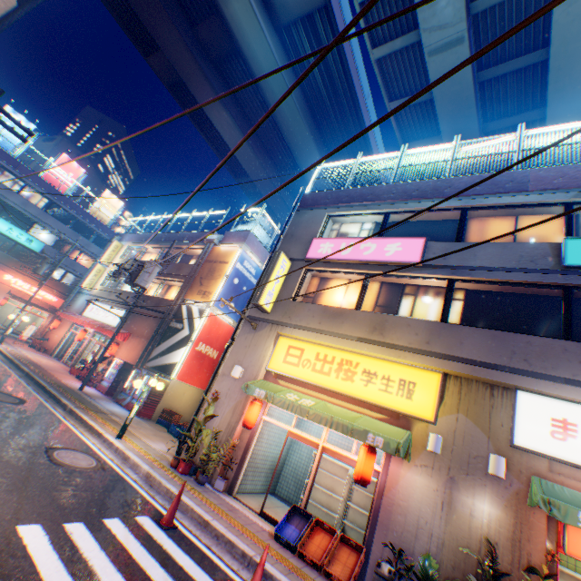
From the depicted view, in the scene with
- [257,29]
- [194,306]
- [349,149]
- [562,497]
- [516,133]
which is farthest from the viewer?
[349,149]

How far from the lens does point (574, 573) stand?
22.9 feet

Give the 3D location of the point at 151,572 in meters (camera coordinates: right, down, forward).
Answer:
(-2.26, 4.57, 4.71)

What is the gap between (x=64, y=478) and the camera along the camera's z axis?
6430mm

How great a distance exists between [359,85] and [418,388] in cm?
2356

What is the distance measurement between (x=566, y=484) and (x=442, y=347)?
3567 millimetres

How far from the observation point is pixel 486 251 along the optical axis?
9078 mm

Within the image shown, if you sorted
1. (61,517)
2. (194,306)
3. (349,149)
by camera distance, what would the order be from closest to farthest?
(61,517), (194,306), (349,149)

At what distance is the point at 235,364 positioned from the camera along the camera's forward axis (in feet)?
36.9

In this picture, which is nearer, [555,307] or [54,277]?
[555,307]

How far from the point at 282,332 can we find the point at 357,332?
2864mm

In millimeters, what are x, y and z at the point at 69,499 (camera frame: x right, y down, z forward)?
(-4364, 4131, 5734)

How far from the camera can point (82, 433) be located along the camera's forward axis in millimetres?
9688

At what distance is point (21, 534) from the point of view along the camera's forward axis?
4.37 metres

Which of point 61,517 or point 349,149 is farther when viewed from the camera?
point 349,149

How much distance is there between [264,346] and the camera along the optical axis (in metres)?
11.1

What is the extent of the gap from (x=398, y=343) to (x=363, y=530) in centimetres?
615

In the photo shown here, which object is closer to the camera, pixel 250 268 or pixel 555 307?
pixel 555 307

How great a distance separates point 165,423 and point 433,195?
53.6 feet

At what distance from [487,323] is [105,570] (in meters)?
10.1

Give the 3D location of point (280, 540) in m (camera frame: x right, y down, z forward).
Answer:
(-0.26, 6.19, 7.19)

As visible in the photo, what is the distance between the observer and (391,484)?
7371 mm

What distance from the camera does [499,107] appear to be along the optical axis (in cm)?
1864
